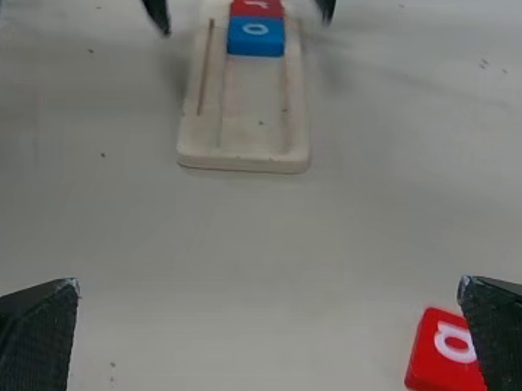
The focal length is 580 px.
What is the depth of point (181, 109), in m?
0.284
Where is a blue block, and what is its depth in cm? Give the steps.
Location: (256, 37)
Edge pixels: (229, 35), (284, 38)
Span in the image = sqrt((284 - 229)^2 + (38 - 35)^2) = 55 px
Actual span ≈ 3.1 cm
Distance = focal length * actual span / span in the image = 580 * 3.1 / 55 = 32.7 cm
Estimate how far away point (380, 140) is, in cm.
27.0
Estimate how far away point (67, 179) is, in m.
0.248
